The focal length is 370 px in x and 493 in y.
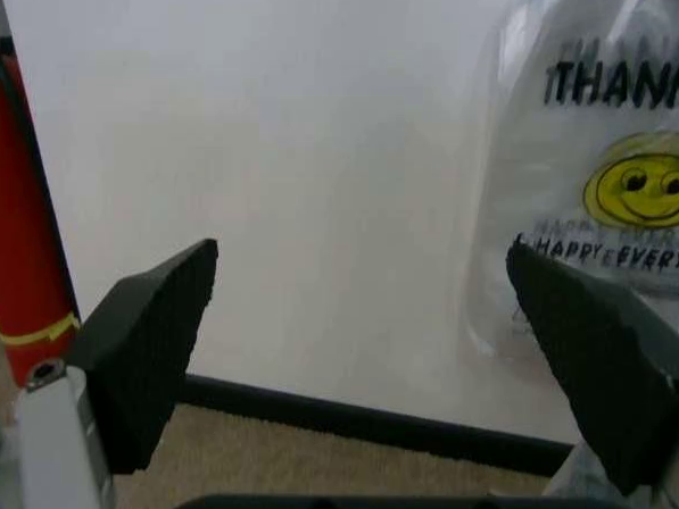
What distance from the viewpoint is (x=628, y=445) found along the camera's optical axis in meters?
0.081

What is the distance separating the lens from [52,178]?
54.7 cm

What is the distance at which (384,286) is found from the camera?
0.525m

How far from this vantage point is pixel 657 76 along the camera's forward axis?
0.371 m

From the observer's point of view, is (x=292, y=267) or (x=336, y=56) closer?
(x=336, y=56)

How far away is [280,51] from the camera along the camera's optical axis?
1.451 ft

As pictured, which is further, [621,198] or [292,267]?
[292,267]

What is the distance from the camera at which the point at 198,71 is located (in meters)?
0.463

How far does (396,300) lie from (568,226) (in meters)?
0.220

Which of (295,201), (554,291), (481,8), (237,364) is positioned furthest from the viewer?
(237,364)

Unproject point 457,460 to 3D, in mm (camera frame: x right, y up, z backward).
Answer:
(190, -249, -599)

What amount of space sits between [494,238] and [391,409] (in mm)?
270

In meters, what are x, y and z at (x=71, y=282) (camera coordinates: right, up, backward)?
(-0.459, -0.036, -0.615)

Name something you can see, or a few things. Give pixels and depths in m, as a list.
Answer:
- wall [287,148]: 0.480 m

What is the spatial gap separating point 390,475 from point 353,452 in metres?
0.064

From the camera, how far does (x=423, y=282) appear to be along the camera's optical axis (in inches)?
20.30

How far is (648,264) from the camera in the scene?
16.47 inches

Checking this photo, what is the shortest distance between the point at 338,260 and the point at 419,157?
153mm
